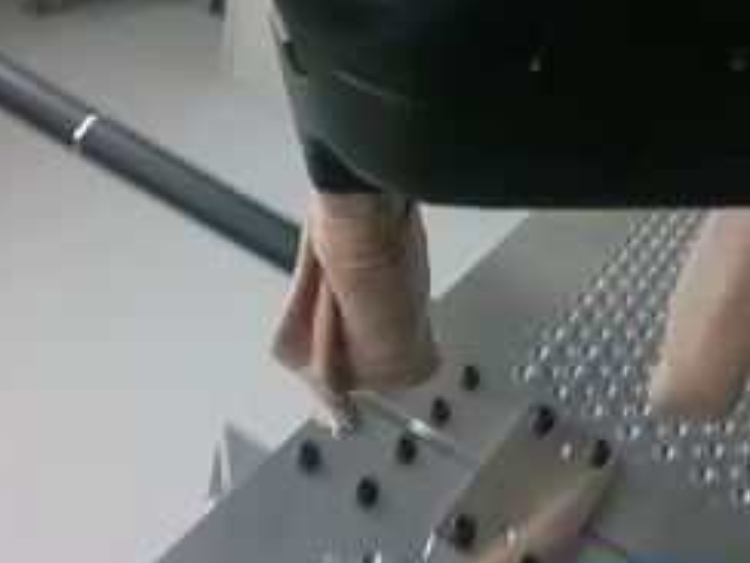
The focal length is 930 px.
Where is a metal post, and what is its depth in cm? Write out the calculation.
Pixel: (19, 90)
Endpoints: (54, 141), (79, 98)
Size in the image = √((79 - 54)² + (141 - 98)²) = 50 px
Physical size ≈ 3.1 cm
Depth = focal length × physical size / size in the image = 930 × 3.1 / 50 = 57.7 cm
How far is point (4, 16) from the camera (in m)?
1.937
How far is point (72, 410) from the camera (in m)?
1.279
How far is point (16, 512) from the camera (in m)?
1.139
